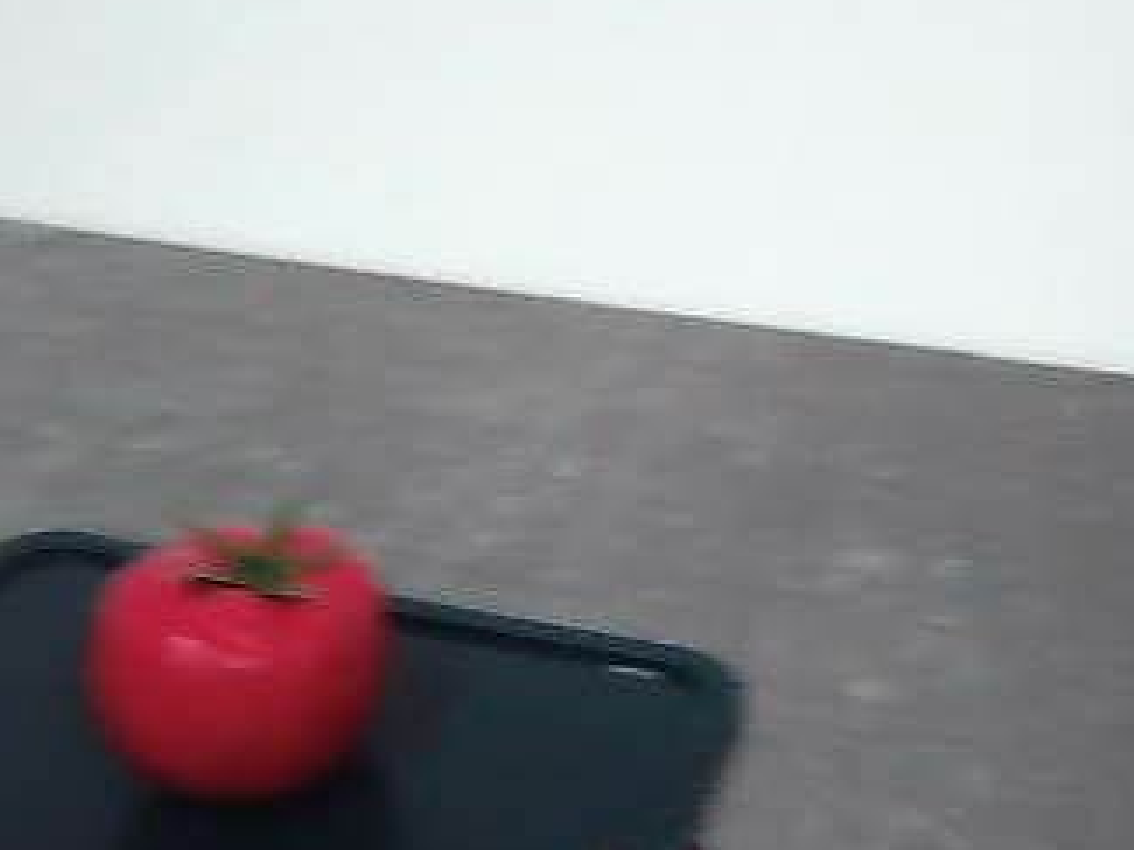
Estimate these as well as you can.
Operator: Wider than 10 cm? I mean the tomato.
Robot: No
Operator: Looking at this photo, what's the depth of the tomato? A rough figure will do.
Robot: 41 cm
